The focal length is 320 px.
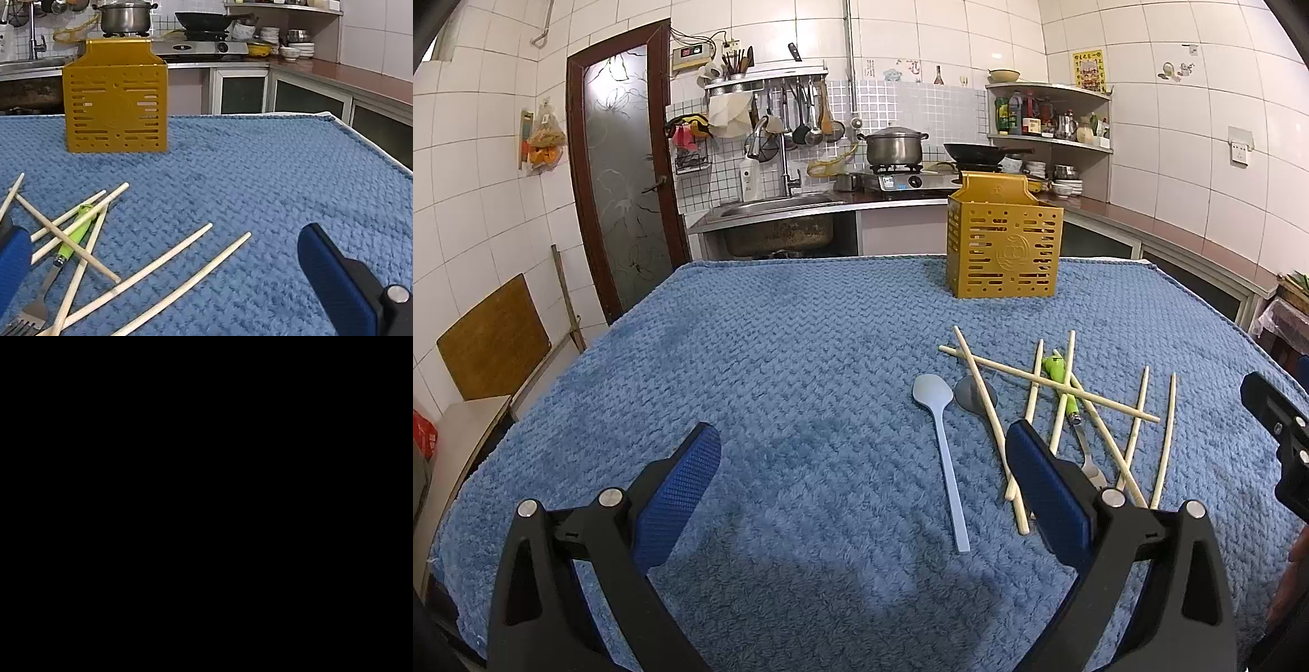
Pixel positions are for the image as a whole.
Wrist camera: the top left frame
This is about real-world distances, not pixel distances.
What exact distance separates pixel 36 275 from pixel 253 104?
56.86 inches

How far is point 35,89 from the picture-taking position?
1.172 m

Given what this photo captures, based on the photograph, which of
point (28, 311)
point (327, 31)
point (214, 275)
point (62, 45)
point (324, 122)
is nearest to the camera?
point (28, 311)

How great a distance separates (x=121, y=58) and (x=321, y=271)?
46.0 cm

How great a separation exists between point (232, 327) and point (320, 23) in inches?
79.01

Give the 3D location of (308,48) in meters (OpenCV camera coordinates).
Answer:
(0.654, -0.718, 1.824)

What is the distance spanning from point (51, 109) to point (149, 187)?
113.6 cm

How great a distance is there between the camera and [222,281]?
0.810 ft

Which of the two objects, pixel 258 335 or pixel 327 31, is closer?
pixel 258 335

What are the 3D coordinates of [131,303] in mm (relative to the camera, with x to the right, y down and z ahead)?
(-52, 102, 219)

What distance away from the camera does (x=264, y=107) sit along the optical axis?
1.587 meters

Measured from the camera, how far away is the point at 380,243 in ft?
0.943

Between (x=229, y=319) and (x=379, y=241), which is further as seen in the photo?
(x=379, y=241)

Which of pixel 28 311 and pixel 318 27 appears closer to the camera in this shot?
pixel 28 311

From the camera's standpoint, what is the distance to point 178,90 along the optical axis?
1422 mm

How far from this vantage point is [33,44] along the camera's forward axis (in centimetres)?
136.8

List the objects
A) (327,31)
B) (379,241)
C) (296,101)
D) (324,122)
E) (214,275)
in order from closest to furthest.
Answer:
1. (214,275)
2. (379,241)
3. (324,122)
4. (296,101)
5. (327,31)

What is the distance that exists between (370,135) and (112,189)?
1001mm

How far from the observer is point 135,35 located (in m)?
1.366

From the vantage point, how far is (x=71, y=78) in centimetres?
39.9

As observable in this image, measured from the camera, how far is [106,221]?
0.307 metres

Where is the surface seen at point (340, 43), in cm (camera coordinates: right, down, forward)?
(82.0, -71.1, 170.3)

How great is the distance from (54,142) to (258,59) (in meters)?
1.257
